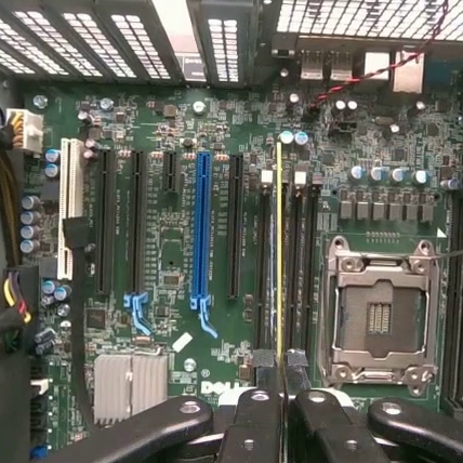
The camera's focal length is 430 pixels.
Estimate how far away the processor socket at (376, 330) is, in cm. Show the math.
Physical size ≈ 8.4 cm
Edges: (374, 383), (381, 253)
Size in the image = √((381 - 374)² + (383 - 253)²) = 130 px
Depth = focal length · physical size / size in the image = 430 · 8.4 / 130 = 27.8 cm
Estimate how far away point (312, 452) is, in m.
0.09
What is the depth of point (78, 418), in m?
0.28
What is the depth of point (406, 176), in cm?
27.3
